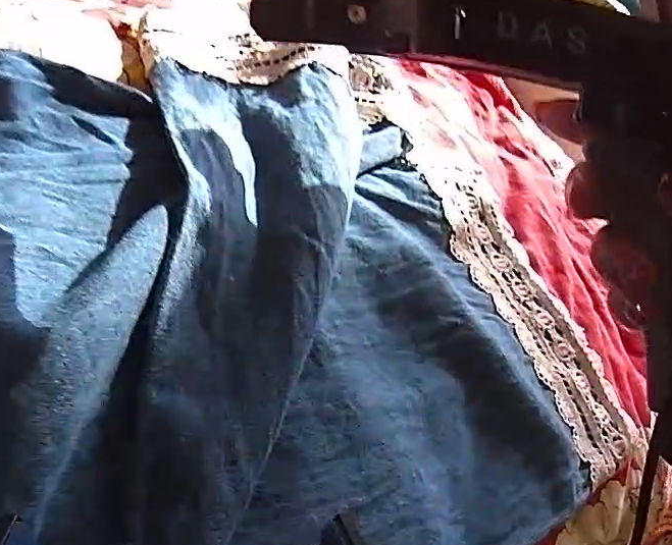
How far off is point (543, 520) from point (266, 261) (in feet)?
0.511

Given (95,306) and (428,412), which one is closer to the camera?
(95,306)

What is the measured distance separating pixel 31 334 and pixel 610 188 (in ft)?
0.558

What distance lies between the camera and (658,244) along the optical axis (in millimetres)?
179

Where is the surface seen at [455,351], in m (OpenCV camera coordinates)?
(0.049, 0.031, 0.252)

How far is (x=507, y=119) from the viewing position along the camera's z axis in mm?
548

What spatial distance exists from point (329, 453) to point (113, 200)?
0.106 meters

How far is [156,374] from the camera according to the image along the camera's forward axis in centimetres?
15.6

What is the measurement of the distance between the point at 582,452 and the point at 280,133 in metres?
0.200

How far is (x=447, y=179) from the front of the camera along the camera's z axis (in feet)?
1.158

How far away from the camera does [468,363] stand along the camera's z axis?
0.253 meters

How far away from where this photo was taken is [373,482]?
0.187 meters

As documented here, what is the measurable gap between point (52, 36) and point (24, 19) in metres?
0.018

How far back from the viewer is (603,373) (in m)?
0.326

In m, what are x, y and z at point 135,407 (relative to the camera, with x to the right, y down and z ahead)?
(-0.050, 0.034, 0.150)

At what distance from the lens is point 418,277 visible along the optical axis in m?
0.259

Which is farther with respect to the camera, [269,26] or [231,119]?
[231,119]

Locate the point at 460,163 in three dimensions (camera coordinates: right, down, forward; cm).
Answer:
(7.8, -6.8, 38.1)

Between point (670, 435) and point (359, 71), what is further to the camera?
point (359, 71)

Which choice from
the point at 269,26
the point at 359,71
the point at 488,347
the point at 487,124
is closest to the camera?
the point at 269,26

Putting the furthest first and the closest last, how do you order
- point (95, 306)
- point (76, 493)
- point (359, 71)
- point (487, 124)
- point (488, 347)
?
point (487, 124)
point (359, 71)
point (488, 347)
point (95, 306)
point (76, 493)

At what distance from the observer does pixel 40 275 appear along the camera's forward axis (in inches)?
6.05
